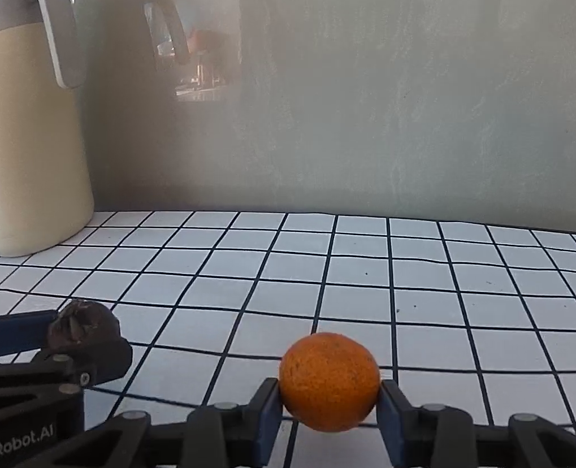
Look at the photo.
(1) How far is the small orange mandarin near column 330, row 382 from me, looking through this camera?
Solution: Approx. 0.126 meters.
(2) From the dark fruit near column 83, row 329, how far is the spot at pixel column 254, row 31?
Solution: Approx. 0.317 meters.
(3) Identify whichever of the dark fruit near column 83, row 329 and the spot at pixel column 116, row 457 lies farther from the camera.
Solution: The dark fruit near column 83, row 329.
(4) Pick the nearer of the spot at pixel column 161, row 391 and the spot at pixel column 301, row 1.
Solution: The spot at pixel column 161, row 391.
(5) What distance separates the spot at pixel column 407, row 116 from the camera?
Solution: Approx. 0.385 meters.
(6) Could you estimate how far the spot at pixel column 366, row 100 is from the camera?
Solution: Approx. 0.387 meters.
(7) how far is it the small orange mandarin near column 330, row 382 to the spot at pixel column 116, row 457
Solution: Approx. 0.075 meters.
